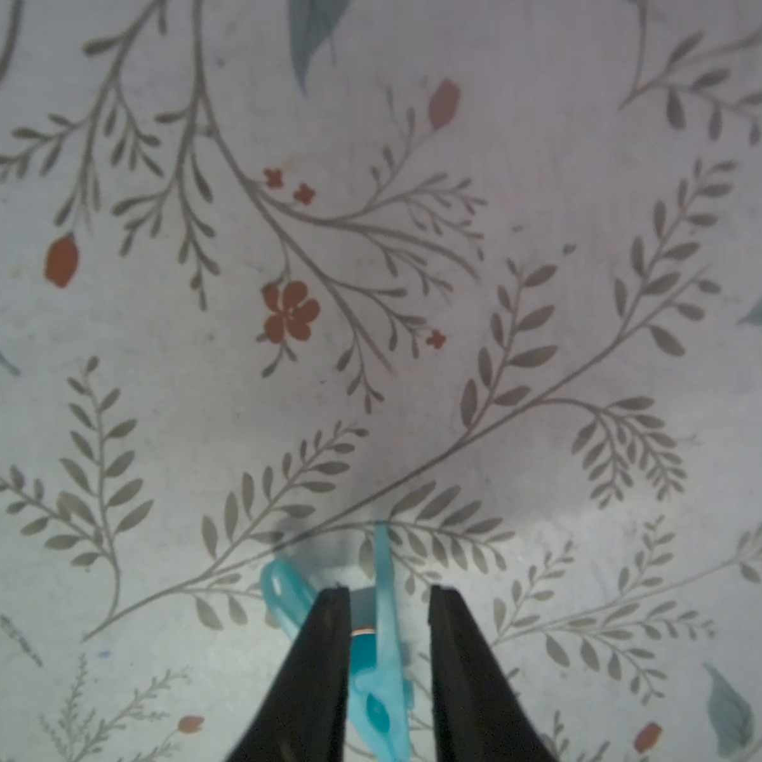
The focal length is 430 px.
(1) Calculate the tool-frame translation, excluding approach, that aligns the gripper with the teal clothespin near x=382, y=694.
Solution: Correction is 0.2 centimetres left and 2.0 centimetres down.
